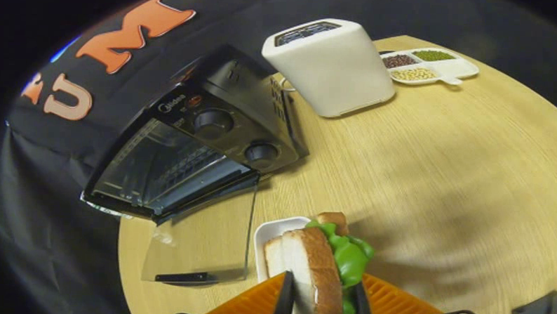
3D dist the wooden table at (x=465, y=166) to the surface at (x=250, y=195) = 279 millimetres
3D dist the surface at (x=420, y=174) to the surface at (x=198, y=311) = 391 millimetres
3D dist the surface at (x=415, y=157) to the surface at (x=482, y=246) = 130 millimetres
